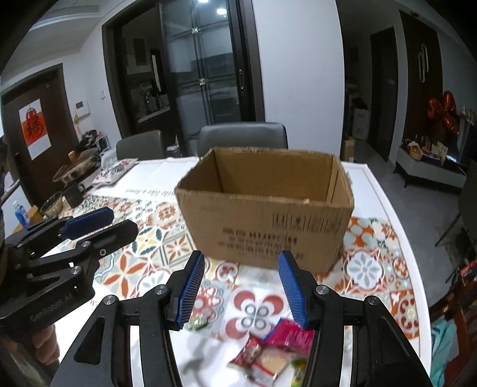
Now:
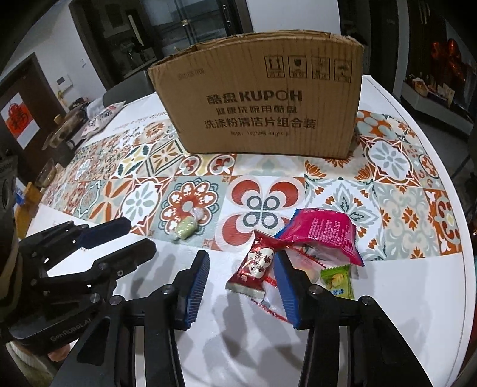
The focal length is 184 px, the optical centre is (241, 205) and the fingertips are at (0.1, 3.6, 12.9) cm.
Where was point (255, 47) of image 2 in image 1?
[267, 206]
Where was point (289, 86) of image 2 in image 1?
[288, 234]
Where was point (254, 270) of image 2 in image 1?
[247, 358]
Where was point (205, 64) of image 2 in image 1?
[224, 206]
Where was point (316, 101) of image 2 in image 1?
[307, 244]
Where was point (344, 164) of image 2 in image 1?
[323, 279]
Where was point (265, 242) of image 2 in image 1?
[256, 341]
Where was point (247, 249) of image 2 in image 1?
[243, 344]
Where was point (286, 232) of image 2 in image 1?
[271, 336]
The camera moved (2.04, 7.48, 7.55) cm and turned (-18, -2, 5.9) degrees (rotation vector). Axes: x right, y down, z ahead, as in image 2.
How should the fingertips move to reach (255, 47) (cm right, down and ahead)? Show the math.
In image 1: (267, 206)
Lens distortion: too large to triangulate
Depth ≈ 11.9 cm
Right of the camera ≈ 1.3 cm
Down from the camera ≈ -14.1 cm
From the fingertips = (right, down, depth) - fingertips = (1.3, -14.1, 11.9) - (0.1, 3.6, 12.9) = (1.2, -17.7, -1.0) cm
Between the fingers? no
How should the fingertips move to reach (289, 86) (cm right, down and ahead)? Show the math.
In image 1: (288, 234)
Lens distortion: too large to triangulate
Depth ≈ 14.7 cm
Right of the camera ≈ 4.6 cm
Down from the camera ≈ -11.5 cm
From the fingertips = (right, down, depth) - fingertips = (4.6, -11.5, 14.7) - (0.1, 3.6, 12.9) = (4.5, -15.1, 1.8) cm
Between the fingers? no
